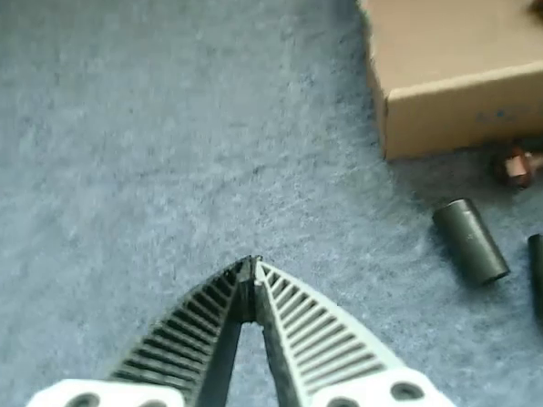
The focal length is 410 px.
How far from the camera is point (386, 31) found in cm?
22.8

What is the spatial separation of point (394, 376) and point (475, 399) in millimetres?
109

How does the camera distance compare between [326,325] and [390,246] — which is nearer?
[326,325]

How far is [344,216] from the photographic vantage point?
0.661 feet

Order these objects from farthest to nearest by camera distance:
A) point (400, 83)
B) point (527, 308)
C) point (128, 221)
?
point (128, 221) → point (400, 83) → point (527, 308)

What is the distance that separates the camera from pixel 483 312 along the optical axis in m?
0.17

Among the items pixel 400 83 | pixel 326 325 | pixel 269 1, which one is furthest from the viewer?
pixel 269 1

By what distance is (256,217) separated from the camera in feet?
0.71

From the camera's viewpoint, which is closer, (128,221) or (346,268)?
(346,268)

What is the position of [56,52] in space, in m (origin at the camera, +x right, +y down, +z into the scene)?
(-0.159, -0.112, 0.310)

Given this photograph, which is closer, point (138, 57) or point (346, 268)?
point (346, 268)

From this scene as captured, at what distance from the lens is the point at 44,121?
28.8 centimetres

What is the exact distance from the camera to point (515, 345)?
0.16 m

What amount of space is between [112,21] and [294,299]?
0.922 feet

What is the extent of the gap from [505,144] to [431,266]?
0.224 feet

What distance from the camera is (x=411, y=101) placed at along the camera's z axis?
0.16m

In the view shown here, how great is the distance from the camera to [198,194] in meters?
0.23

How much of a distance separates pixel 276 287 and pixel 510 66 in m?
0.17

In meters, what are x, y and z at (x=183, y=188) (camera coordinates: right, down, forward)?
(-0.050, -0.009, 0.235)

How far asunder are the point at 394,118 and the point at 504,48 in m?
0.09

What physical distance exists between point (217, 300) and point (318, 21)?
20.0 cm

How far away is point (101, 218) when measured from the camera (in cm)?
24.4

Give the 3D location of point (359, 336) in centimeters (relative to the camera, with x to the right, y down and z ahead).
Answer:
(2.0, 3.0, 9.2)
